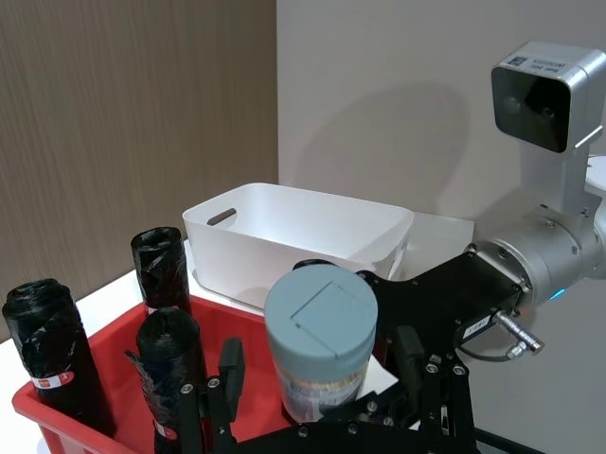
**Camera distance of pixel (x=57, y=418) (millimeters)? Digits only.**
273

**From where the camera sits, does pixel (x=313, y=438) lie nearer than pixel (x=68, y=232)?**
Yes

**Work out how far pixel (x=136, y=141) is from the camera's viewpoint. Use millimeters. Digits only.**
569

